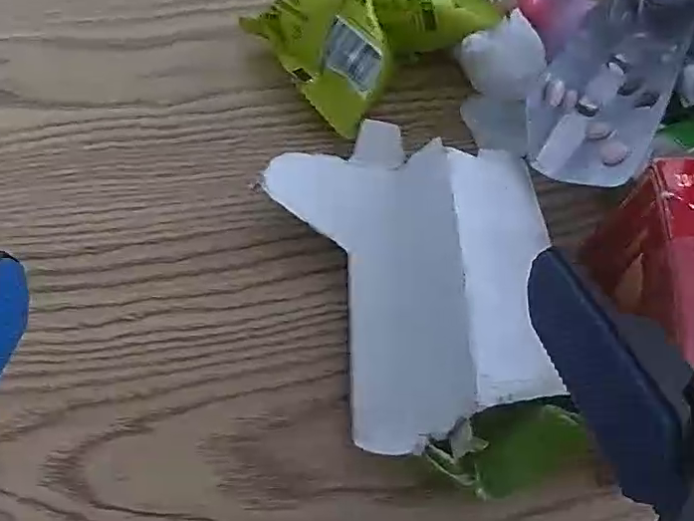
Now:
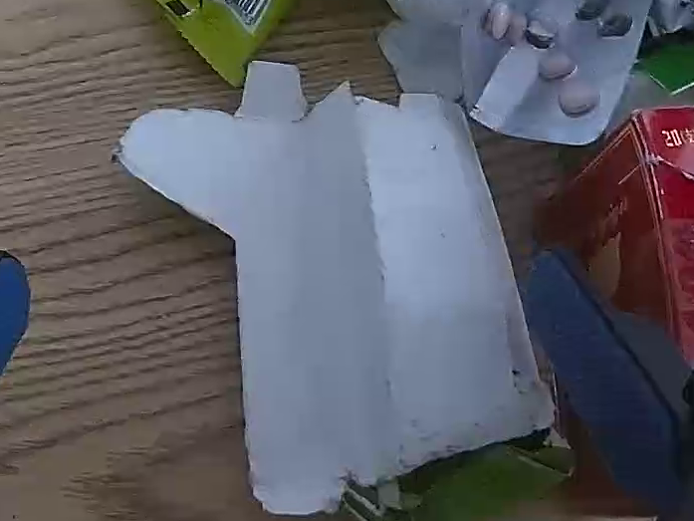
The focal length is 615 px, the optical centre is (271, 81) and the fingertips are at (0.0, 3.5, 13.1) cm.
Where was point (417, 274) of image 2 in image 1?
[491, 275]
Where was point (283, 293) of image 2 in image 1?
[387, 296]
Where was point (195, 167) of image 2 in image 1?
[320, 197]
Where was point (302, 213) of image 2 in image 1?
[403, 235]
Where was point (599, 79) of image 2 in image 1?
[632, 139]
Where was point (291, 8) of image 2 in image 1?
[393, 80]
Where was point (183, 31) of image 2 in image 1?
[307, 94]
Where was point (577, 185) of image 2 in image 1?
[613, 222]
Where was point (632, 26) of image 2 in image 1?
[660, 98]
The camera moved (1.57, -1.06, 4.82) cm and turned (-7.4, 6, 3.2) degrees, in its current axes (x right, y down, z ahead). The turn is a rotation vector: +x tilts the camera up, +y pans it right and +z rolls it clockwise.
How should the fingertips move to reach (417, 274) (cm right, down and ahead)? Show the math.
Same point in image 1: (491, 275)
Lens distortion: too large to triangulate
Depth by eye: about 12.9 cm
Right of the camera: about 3.2 cm
Down from the camera: about 4.3 cm
Offset = (right, down, depth) - fingertips = (3.2, 4.3, 12.9) - (0.0, 3.5, 13.1) = (3.2, 0.8, -0.2) cm
Between the fingers? maybe
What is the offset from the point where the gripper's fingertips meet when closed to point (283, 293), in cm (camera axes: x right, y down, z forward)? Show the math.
Same point in image 1: (387, 296)
Lens distortion: small
With the camera's turn undone = (387, 296) rotated by (7.4, -6, -3.2) degrees = (328, 203)
Parallax in y = 203 - 293 = -90 px
Pixels from centre = 203 - 81 = 122 px
Depth = (focal length * move down - pixels from centre * move ahead) / parallax = (615 * (-1.06) - 122 * 4.82) / (-90) = (-651.9 - 588.04) / (-90) = -1239.94 / (-90) = 13.8 cm
Right of the camera: about 0.3 cm
Down from the camera: about 5.0 cm
Offset = (right, down, depth) - fingertips = (0.3, 5.0, 13.8) - (0.0, 3.5, 13.1) = (0.3, 1.5, 0.7) cm
Between the fingers? maybe
